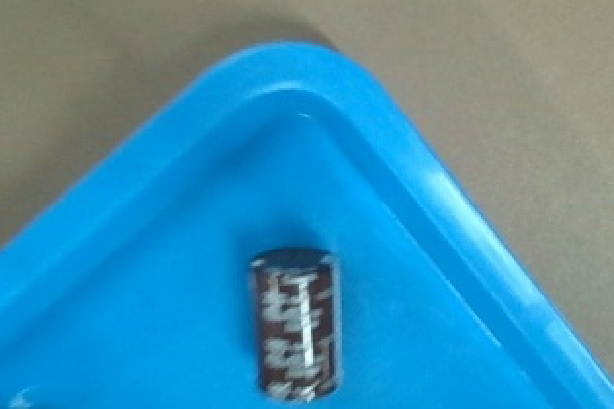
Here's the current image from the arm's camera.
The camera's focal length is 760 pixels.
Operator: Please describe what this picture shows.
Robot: The picture shows a small, dark brown cylindrical object with pale markings, resembling a capacitor, lying near the corner of a bright blue tray on a greyish-brown surface.
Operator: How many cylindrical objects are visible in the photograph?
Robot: There is one cylindrical object visible.
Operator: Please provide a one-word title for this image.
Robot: Component
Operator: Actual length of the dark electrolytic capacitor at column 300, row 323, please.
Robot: ~5.3 centimeters
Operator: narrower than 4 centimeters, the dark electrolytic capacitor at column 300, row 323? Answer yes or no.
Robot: Yes
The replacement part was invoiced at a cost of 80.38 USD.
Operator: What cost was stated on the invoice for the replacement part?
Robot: 80.38 USD
